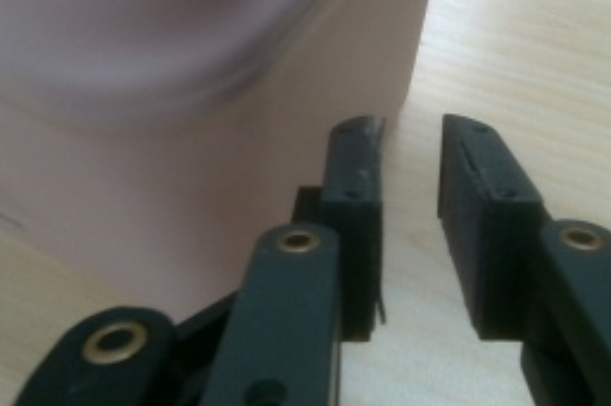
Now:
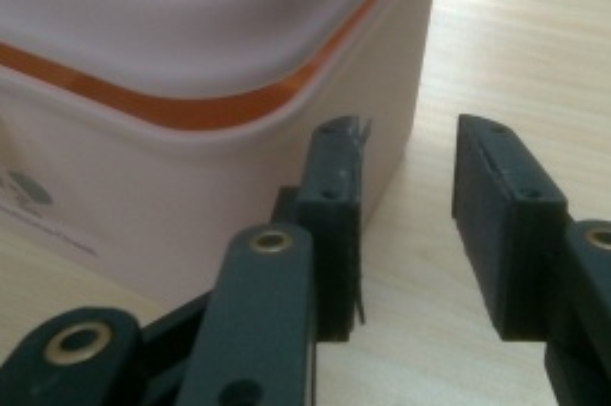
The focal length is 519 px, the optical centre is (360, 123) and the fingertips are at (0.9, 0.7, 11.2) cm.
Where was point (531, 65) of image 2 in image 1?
[549, 29]
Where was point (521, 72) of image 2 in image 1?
[538, 36]
